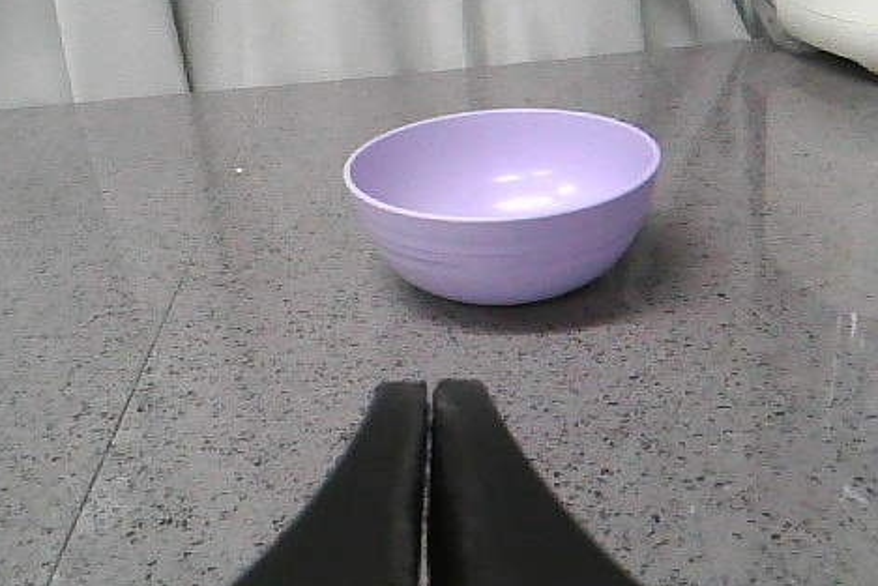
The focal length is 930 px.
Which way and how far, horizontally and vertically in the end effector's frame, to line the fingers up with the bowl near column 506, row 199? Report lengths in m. 0.040 metres right, then 0.082 metres down
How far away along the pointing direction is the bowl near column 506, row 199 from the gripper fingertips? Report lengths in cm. 32.1 centimetres
